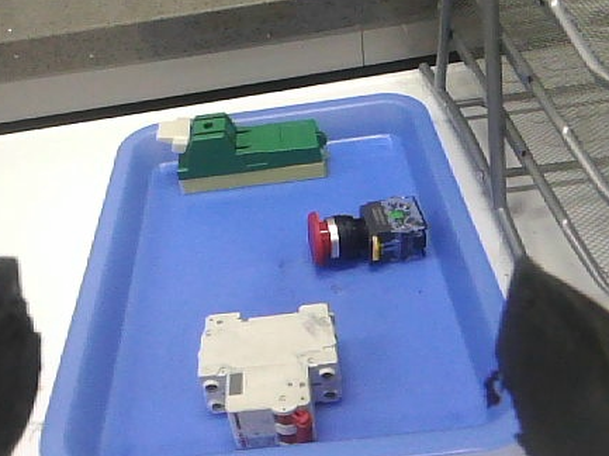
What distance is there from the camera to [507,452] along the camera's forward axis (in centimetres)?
37.1

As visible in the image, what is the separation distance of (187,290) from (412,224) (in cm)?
15.8

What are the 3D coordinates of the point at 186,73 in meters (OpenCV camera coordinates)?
(-0.113, -0.147, 0.645)

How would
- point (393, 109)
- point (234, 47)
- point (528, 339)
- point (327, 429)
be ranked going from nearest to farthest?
point (528, 339) → point (327, 429) → point (393, 109) → point (234, 47)

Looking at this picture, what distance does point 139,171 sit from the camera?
0.560m

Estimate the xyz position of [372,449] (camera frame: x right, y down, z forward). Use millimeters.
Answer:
(32, 105, 347)

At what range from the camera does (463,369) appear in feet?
1.333

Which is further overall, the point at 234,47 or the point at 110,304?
the point at 234,47

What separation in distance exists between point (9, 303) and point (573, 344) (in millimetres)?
71

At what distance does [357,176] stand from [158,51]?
23.0 centimetres

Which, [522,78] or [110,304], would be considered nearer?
[522,78]

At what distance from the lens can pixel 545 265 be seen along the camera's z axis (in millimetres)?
462

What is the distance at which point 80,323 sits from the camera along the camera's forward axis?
427mm

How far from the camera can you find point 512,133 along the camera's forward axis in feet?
1.468

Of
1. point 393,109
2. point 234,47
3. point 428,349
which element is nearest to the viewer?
point 428,349

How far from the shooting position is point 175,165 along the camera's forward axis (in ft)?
1.907

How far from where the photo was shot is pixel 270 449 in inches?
13.86

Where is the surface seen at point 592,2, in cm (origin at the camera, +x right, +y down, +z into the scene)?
(16.7, -13.1, 39.7)

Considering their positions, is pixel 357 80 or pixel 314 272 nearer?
pixel 314 272

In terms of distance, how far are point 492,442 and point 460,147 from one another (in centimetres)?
27.4

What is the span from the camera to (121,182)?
53.1 cm

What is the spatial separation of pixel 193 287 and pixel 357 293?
0.369 feet

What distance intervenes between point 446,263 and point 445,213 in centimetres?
3.5
